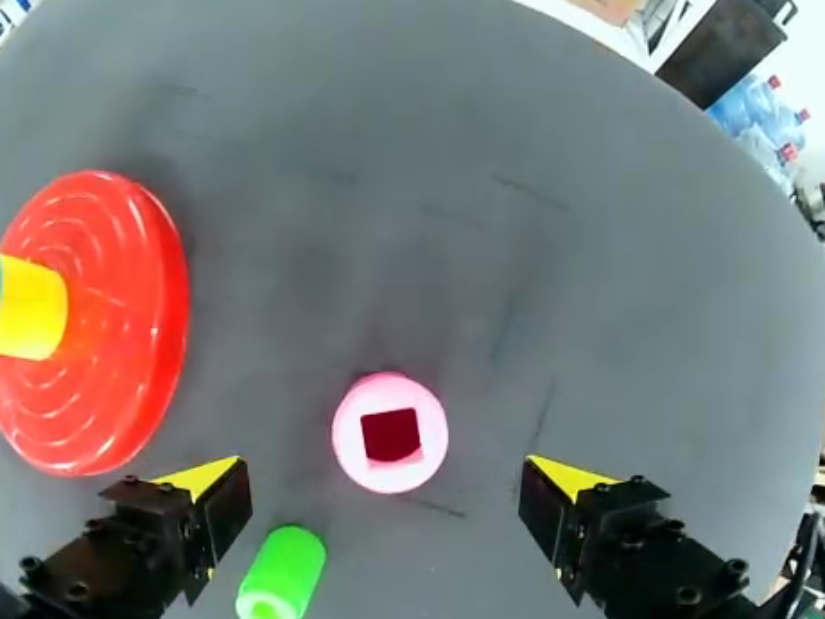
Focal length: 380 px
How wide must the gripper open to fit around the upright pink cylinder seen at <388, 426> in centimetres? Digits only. 3
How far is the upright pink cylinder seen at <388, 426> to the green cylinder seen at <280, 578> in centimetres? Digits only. 7
